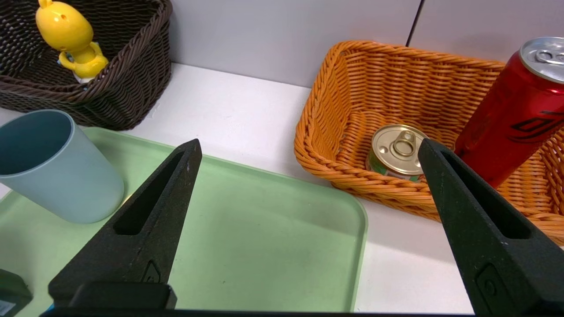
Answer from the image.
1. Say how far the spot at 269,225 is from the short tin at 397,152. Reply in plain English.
The spot at 269,225 and the short tin at 397,152 are 14.9 cm apart.
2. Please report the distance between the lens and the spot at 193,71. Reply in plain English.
The range from the camera to the spot at 193,71 is 45.4 cm.
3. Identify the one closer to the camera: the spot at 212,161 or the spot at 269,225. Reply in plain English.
Of the spot at 212,161 and the spot at 269,225, the lower depth value goes to the spot at 269,225.
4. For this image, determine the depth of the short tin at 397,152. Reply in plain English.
The short tin at 397,152 is at a depth of 28.8 cm.
